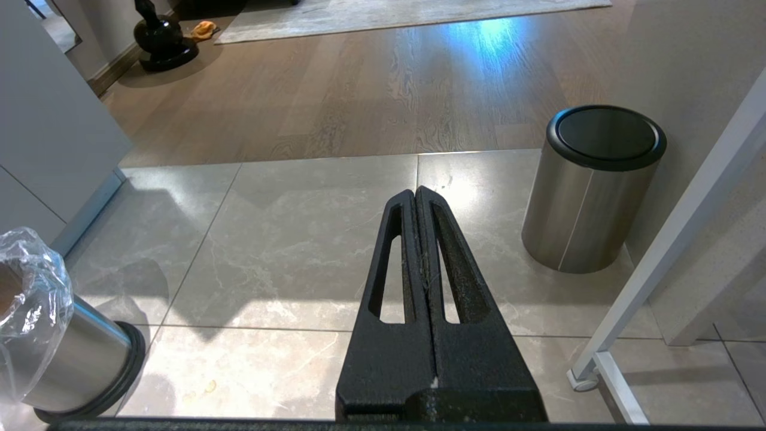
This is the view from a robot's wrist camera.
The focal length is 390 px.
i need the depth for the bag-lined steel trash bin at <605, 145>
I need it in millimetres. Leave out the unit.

706

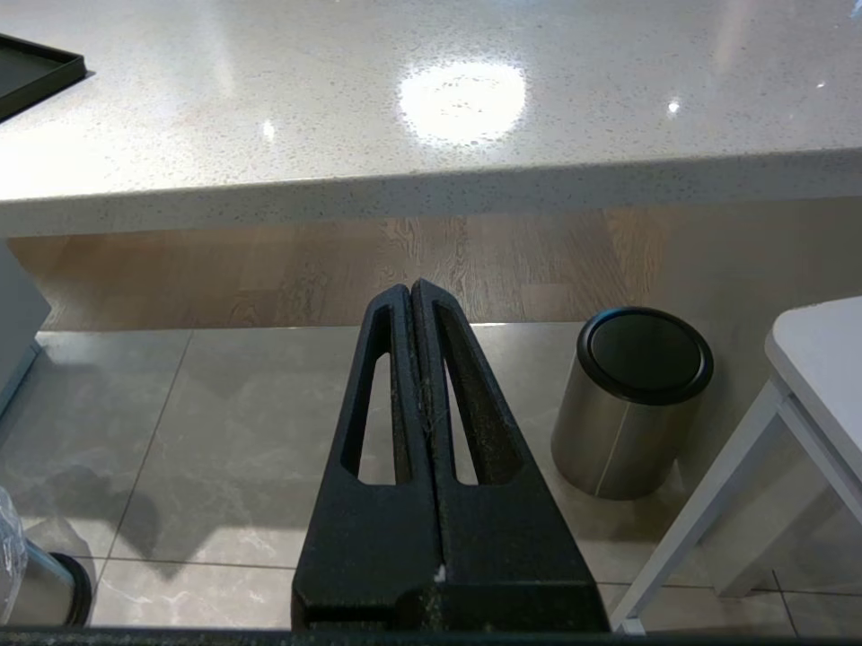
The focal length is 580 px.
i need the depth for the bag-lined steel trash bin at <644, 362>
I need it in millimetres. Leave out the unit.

910

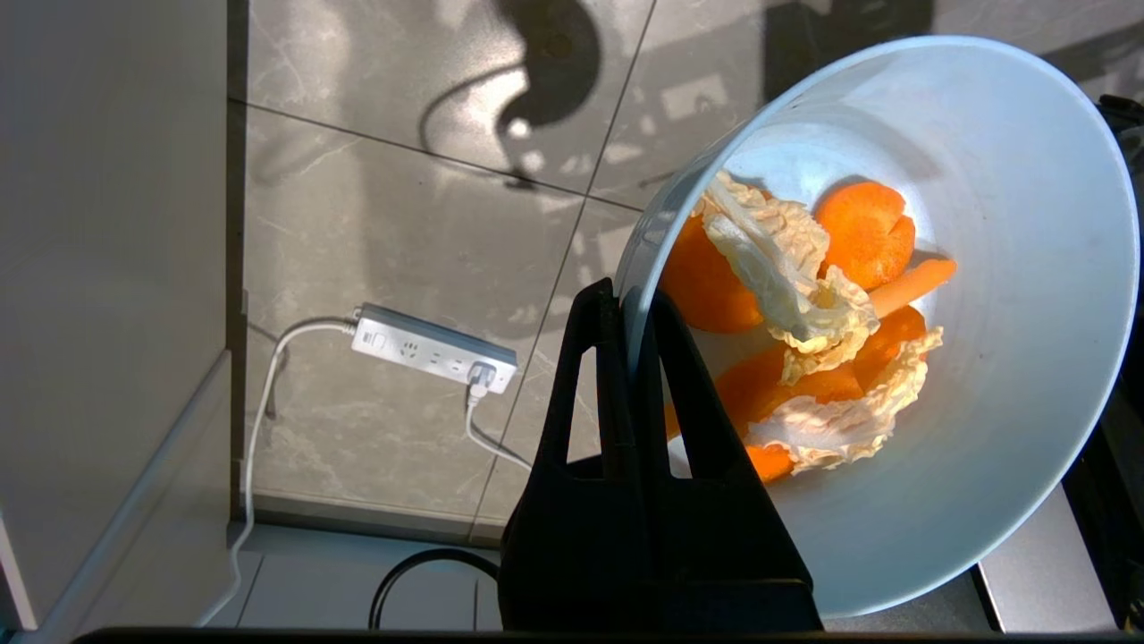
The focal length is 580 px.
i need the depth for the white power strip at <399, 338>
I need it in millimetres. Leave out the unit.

734

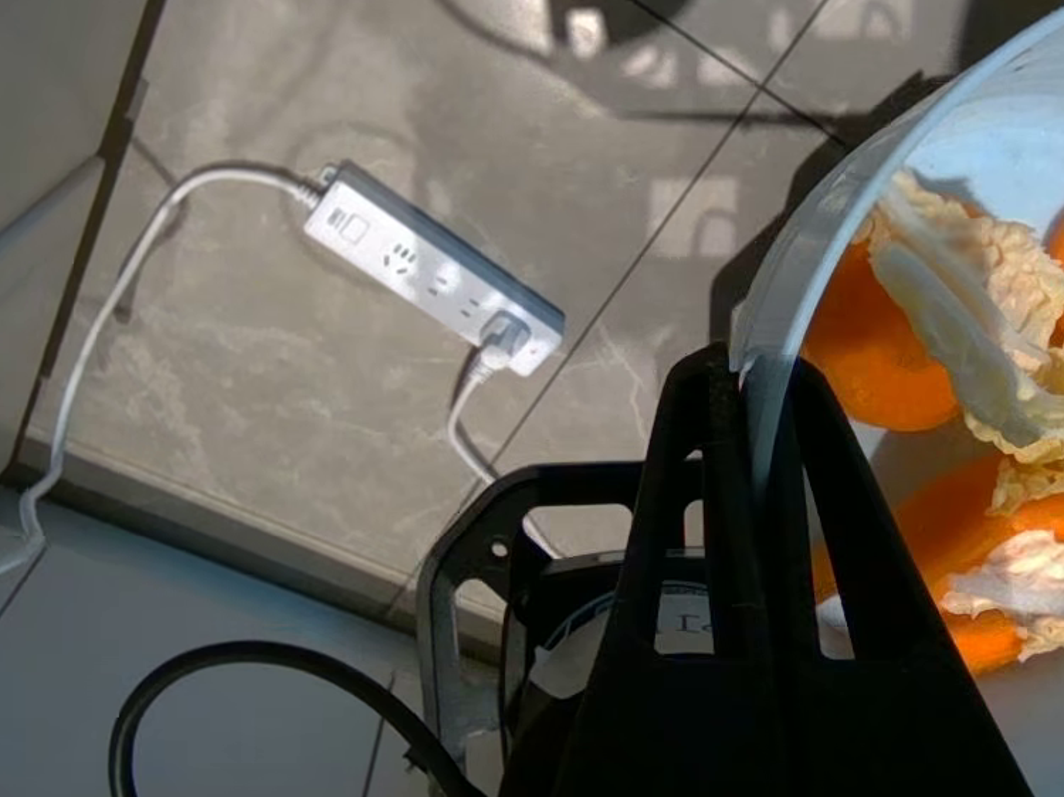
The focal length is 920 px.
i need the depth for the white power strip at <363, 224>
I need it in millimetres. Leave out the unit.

681

